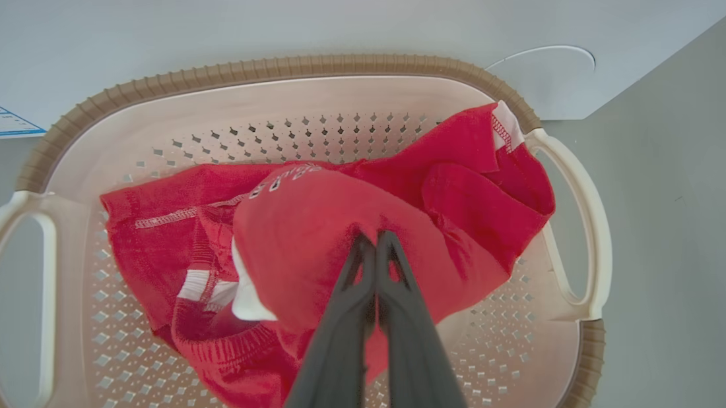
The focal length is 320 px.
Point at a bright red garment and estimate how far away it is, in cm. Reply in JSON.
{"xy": [458, 195], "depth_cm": 19.8}
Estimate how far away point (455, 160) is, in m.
0.21
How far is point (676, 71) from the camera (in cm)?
41.7
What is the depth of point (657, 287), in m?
0.31
